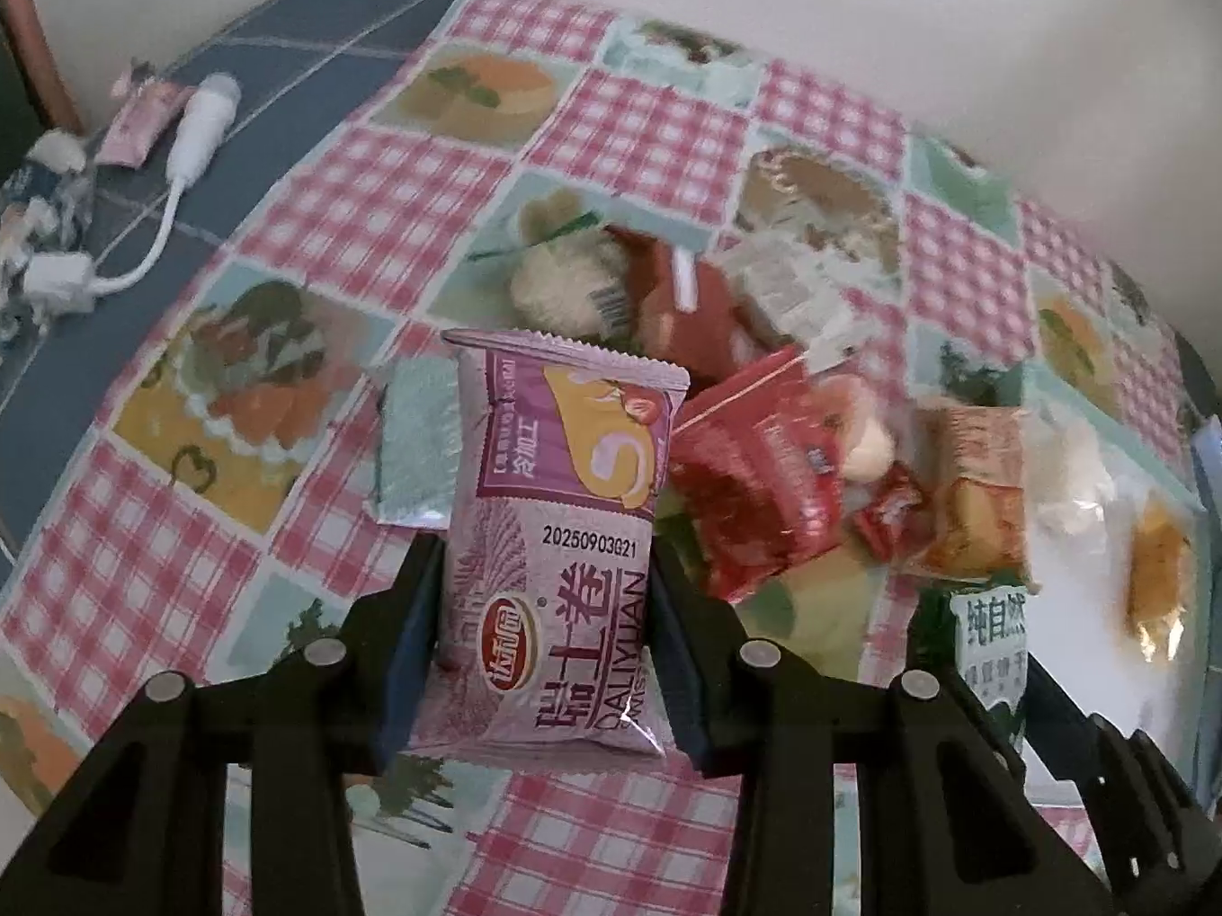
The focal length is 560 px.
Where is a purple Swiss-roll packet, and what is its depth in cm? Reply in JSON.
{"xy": [557, 541], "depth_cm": 10.1}
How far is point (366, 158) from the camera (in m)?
0.31
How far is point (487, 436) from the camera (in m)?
0.11
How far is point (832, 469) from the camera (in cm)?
18.0
